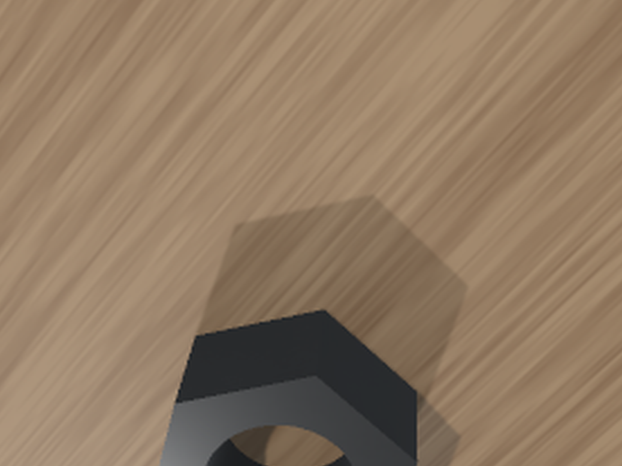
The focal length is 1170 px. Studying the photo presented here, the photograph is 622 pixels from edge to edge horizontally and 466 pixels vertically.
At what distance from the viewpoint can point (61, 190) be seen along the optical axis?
12.4 cm

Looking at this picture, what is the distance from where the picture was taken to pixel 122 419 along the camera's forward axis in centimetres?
13.7

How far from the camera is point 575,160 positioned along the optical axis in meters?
0.118

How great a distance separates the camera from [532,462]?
135 mm

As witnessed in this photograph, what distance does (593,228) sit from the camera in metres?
0.122
